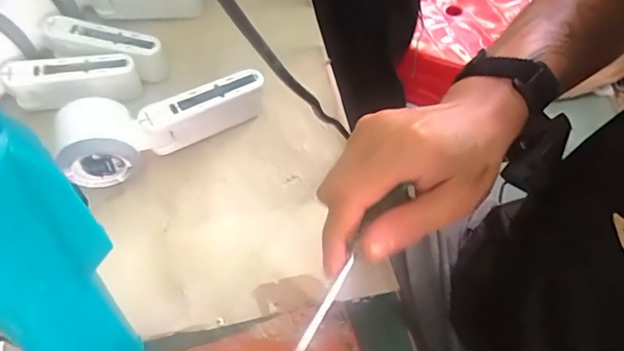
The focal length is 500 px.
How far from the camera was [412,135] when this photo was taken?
0.27 m

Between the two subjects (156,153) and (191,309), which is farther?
(156,153)

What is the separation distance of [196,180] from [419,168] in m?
0.20

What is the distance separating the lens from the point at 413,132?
0.27 metres

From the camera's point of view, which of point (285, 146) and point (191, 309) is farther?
point (285, 146)

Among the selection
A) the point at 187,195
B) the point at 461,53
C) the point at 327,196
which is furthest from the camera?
the point at 461,53

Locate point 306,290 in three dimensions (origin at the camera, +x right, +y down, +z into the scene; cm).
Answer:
(-0.4, 8.3, 35.6)

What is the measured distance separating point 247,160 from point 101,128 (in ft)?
0.38

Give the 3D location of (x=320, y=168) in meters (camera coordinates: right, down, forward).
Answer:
(0.007, -0.005, 0.412)

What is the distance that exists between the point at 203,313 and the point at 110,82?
8.13 inches

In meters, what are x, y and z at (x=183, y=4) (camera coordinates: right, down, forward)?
(-0.123, -0.165, 0.478)

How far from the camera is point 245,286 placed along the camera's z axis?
361mm

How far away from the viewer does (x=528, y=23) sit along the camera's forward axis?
367 mm

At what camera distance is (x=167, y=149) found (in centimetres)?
40.7

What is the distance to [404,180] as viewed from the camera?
10.51 inches

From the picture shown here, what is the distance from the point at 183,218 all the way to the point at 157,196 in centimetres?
3.0

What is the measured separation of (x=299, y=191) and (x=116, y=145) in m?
0.14

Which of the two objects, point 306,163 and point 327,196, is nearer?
point 327,196

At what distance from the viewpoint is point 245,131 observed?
0.43 metres

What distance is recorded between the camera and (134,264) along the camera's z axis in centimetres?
36.4

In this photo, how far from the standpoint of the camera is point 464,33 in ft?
2.86

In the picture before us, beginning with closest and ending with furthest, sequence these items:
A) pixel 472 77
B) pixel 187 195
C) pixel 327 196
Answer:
pixel 327 196 < pixel 472 77 < pixel 187 195

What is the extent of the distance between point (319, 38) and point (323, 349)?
302 mm
